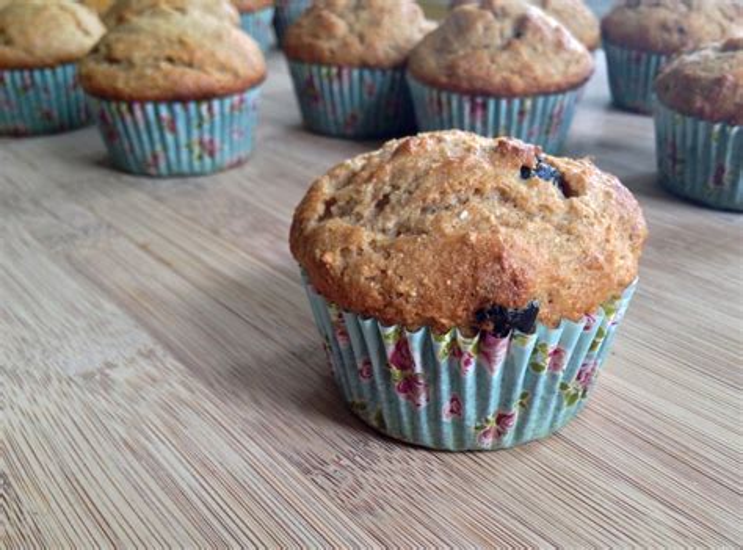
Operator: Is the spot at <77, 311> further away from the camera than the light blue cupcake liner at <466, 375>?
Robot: yes
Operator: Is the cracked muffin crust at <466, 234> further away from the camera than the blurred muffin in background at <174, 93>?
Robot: no
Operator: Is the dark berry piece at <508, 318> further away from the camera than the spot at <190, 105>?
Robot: no
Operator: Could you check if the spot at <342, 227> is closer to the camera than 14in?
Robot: yes
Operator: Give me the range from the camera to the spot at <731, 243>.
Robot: 37.2cm
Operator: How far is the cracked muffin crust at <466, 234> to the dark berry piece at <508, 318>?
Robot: 2.0cm
